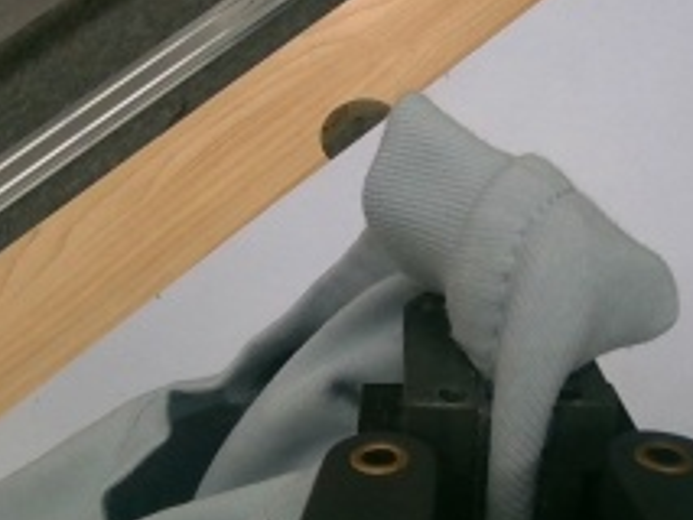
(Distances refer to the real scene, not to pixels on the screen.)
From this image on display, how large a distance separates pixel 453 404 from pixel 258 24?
4.197 feet

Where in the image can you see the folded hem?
(512, 261)

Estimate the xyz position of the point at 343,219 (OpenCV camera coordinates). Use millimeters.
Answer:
(-1, -21, 377)

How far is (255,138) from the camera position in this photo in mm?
432

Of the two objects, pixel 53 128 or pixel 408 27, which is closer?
pixel 408 27

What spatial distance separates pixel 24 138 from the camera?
1.217 metres

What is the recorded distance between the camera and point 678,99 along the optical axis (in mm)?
379

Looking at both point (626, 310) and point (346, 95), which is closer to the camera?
point (626, 310)

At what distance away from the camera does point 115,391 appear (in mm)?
355

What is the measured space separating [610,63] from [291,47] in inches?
7.63

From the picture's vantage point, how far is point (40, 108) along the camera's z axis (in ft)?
4.071

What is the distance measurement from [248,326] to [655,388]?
199 mm

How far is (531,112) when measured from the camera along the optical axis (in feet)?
1.274

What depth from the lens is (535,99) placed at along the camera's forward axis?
1.284 feet

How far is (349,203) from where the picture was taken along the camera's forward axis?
380 mm

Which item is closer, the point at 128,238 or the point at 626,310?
the point at 626,310

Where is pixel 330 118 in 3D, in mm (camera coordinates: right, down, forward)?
(-9, -84, 430)

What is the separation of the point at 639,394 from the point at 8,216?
108.6 cm
